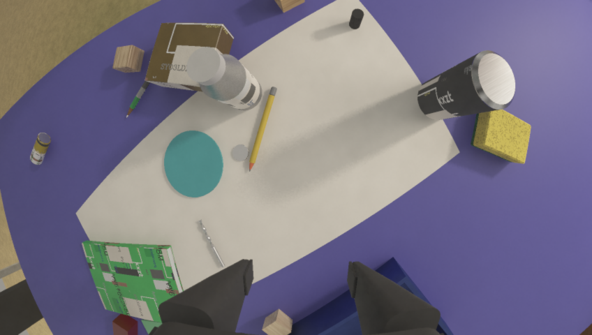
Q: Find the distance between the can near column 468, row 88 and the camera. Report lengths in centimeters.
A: Somewhere near 18 centimeters.
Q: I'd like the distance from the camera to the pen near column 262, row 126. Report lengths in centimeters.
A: Estimated at 30 centimeters.
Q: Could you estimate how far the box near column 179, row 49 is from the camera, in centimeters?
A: It's 27 centimeters away.
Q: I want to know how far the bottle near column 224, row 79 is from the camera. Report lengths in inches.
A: Roughly 8 inches.
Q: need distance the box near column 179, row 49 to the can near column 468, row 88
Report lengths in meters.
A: It comes to 0.31 meters.
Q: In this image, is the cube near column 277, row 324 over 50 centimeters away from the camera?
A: no
